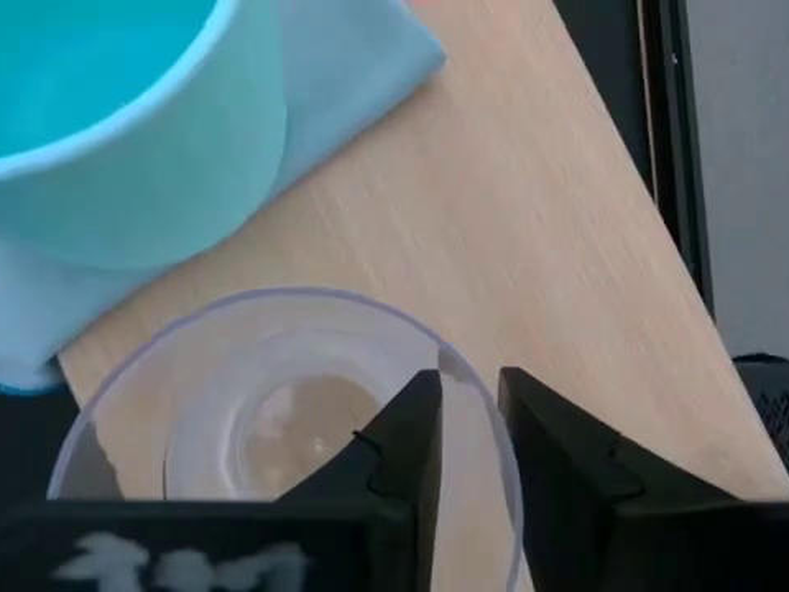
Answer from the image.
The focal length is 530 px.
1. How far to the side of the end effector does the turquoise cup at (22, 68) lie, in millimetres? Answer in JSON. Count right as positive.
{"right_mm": -118}
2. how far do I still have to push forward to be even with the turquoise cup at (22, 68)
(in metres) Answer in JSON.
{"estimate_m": 0.059}
